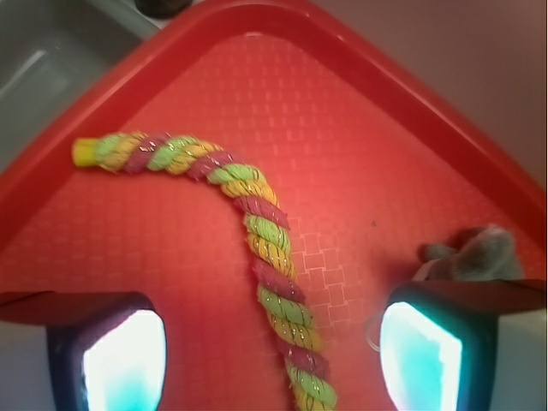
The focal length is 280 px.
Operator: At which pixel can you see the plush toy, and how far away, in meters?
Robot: (479, 255), 0.089 m
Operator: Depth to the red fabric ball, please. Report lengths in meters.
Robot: I can't tell, because I don't see any red fabric ball.
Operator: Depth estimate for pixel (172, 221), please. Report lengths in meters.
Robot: 0.133 m
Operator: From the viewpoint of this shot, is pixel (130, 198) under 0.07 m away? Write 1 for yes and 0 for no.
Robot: 0
